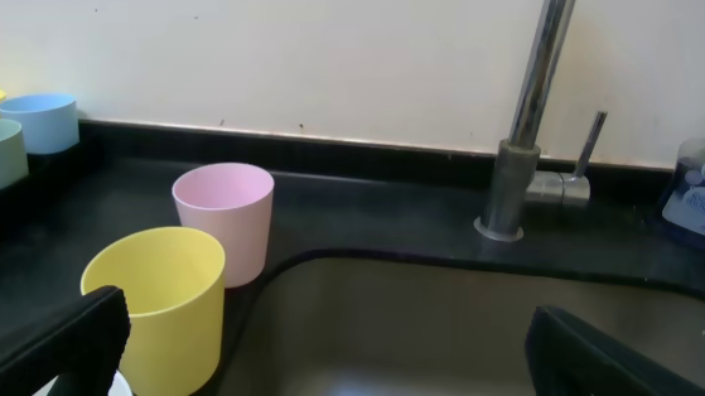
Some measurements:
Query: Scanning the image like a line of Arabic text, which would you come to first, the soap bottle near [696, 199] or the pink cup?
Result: the soap bottle
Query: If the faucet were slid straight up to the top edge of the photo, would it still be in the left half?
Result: no
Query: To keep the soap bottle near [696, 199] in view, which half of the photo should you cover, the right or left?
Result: left
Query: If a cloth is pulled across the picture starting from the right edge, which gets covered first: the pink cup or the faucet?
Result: the faucet
